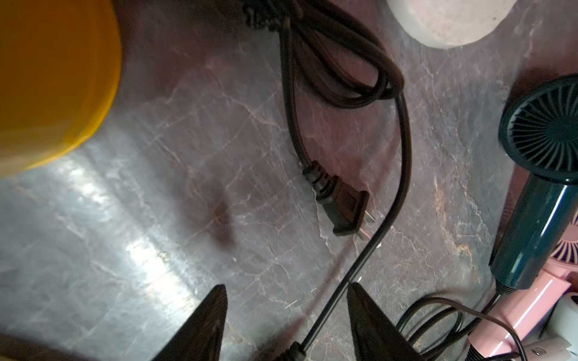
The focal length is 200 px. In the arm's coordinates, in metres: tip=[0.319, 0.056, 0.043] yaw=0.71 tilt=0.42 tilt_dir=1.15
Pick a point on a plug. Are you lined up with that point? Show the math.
Plug: pixel (344, 202)
Where the gripper would land: (268, 254)
Offset right in the image: about 0.038 m
Offset up in the image: about 0.033 m
Image right, in the arm's axes = (cos(yaw), sin(yaw)) = (cos(0.71), sin(0.71)) = (0.758, 0.652)
Image up, in the arm's axes = (-sin(yaw), cos(yaw)) = (-0.652, 0.758)
Move = offset right * image right + offset up * image up = 0.038 * (0.758, 0.652) + 0.033 * (-0.652, 0.758) = (0.007, 0.050) m
Target = tip + move = (0.319, 0.056) + (0.007, 0.050) = (0.326, 0.106) m
Length of the move = sqrt(0.007^2 + 0.050^2) = 0.050 m
Lined up (within 0.02 m)? 0.050 >= 0.02, so no
